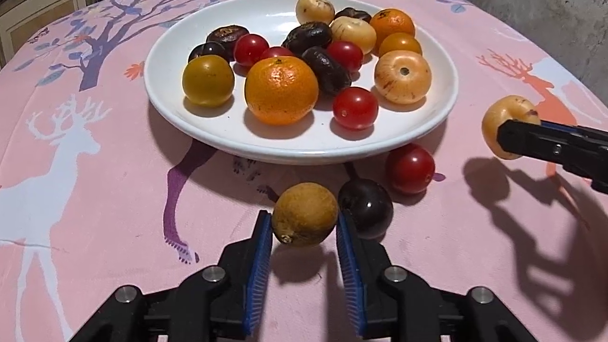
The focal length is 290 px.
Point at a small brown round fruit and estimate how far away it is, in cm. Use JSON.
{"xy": [306, 213], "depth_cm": 11.0}
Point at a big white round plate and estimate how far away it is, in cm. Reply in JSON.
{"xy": [316, 141], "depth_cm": 18.6}
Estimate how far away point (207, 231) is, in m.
0.15
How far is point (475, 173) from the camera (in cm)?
18.1
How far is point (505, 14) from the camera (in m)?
1.18
